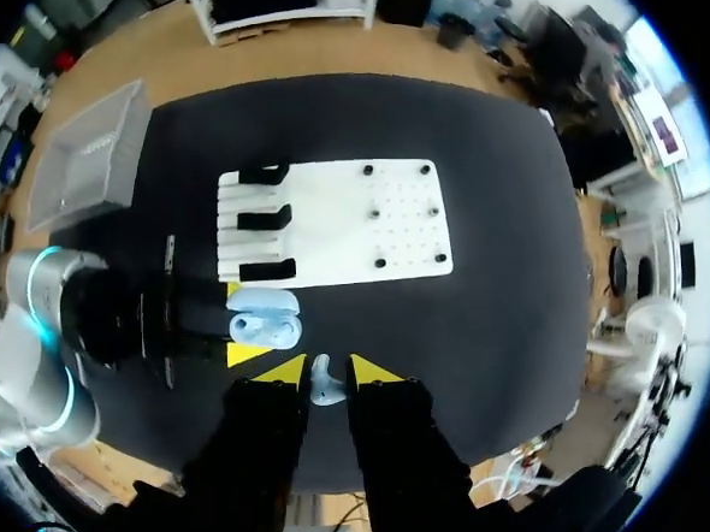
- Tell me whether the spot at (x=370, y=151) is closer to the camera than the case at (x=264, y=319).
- Nope
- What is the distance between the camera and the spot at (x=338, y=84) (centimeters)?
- 33.4 cm
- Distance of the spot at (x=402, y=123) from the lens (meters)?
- 0.336 m
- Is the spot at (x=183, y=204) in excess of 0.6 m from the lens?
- Nope
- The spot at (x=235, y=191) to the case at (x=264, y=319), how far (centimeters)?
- 20.9 cm
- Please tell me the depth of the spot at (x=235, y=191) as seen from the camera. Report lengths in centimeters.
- 29.4 cm
